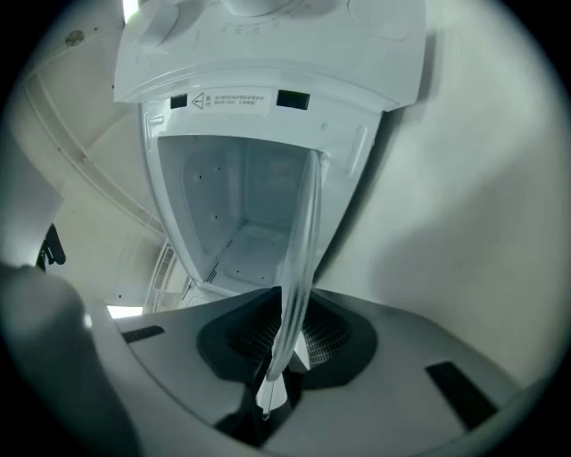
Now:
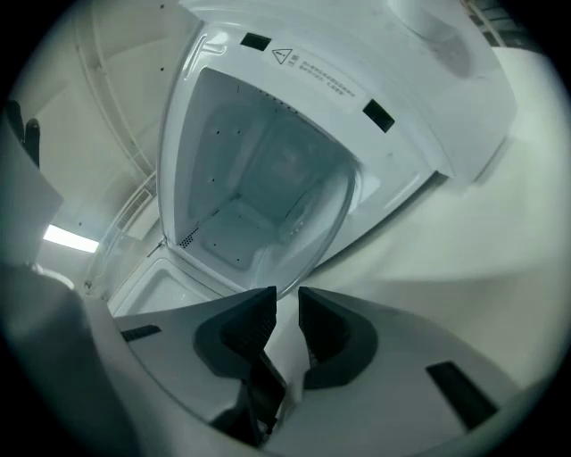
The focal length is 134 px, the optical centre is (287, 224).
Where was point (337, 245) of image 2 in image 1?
[330, 228]
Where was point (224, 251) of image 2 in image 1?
[247, 274]
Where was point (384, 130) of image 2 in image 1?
[305, 108]
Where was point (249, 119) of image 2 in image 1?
[222, 154]
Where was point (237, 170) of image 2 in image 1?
[234, 199]
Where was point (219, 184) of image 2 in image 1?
[223, 218]
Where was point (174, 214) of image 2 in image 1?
[191, 256]
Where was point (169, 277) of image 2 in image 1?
hidden
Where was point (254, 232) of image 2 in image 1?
[271, 248]
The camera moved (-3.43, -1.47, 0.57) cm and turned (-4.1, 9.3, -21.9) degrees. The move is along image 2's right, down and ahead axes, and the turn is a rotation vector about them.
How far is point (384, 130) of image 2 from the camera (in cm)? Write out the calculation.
Same point in image 1: (305, 108)
Lens distortion: too large to triangulate
Depth by eye: about 6.8 cm
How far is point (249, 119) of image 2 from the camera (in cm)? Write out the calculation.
Same point in image 1: (222, 154)
Lens distortion: too large to triangulate
Depth by eye: about 21.2 cm
